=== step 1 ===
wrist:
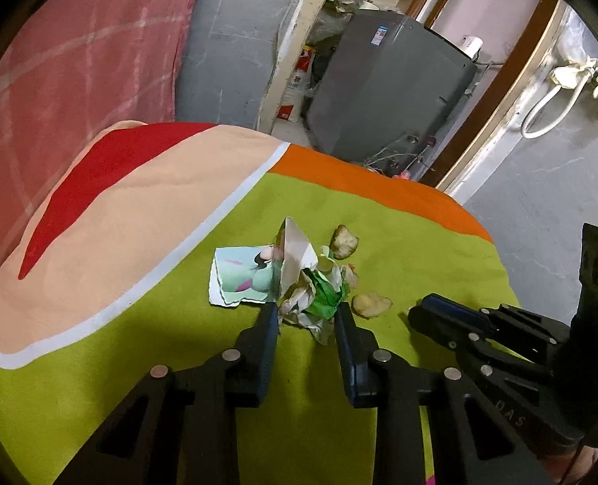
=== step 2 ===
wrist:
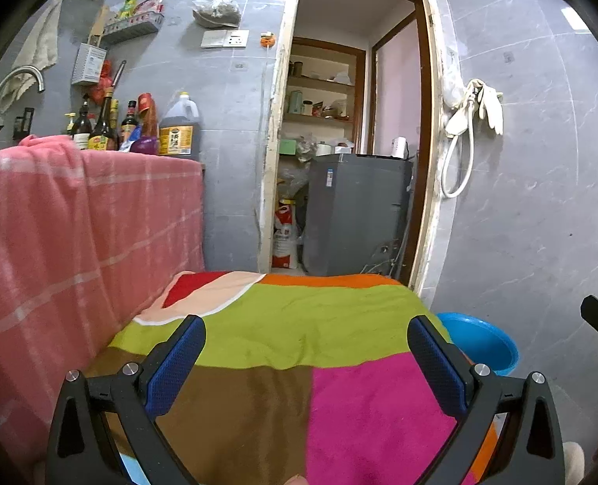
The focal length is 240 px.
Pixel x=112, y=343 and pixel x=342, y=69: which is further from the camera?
Pixel x=342, y=69.

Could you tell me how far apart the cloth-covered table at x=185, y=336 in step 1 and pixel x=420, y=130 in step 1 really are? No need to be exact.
About 48 in.

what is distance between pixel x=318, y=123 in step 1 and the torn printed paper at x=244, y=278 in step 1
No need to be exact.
About 50 in.

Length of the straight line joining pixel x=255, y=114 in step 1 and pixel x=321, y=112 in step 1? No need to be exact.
About 30 in.

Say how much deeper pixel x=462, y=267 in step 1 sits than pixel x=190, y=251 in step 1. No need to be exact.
About 3 in.

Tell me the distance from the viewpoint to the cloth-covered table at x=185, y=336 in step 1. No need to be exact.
About 4 in.

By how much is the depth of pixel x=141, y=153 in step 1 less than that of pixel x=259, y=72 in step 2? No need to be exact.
22 in.

